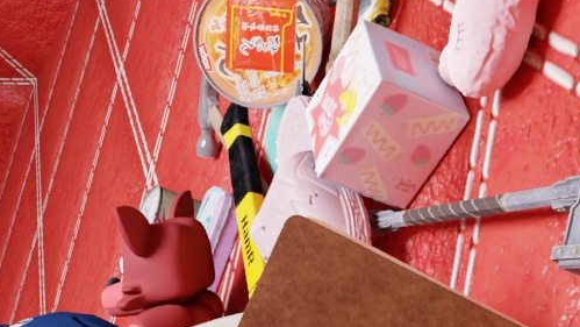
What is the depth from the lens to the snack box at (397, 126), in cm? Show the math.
Edges: (428, 45), (344, 186)
Physical size across the view ≈ 12.4 cm
Apparent size = √((428 - 344)² + (186 - 45)²) = 164 px
Focal length ≈ 1070 px
Distance = focal length · physical size / apparent size = 1070 · 12.4 / 164 = 80.9 cm
